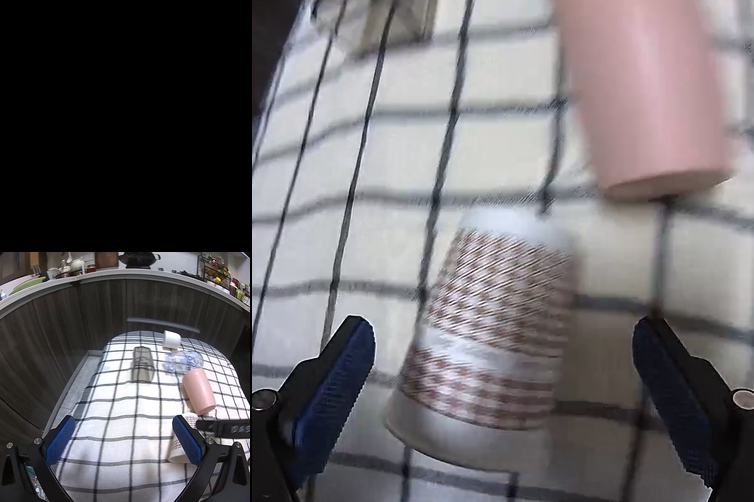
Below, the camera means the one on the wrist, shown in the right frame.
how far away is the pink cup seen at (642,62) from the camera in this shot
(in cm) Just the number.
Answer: 12.9
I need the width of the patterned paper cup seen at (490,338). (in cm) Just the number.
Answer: 6.1
